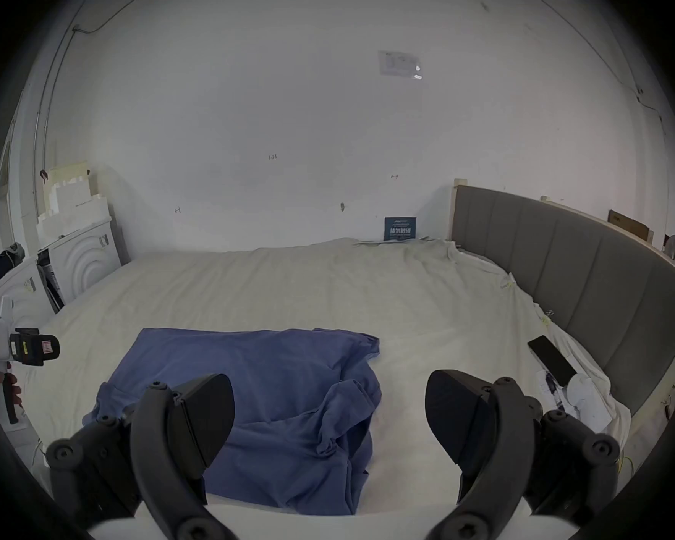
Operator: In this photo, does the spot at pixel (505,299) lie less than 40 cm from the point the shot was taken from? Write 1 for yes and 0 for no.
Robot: 0
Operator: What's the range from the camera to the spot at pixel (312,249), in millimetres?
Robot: Maybe 1005 mm.
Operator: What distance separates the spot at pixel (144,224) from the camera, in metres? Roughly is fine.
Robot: 1.06 m from the camera.
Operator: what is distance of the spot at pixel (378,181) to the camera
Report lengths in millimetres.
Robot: 1042 mm.
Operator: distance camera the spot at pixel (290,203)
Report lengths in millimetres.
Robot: It's 1076 mm away.
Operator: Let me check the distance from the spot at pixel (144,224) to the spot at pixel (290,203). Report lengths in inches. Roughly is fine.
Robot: Just about 42 in.
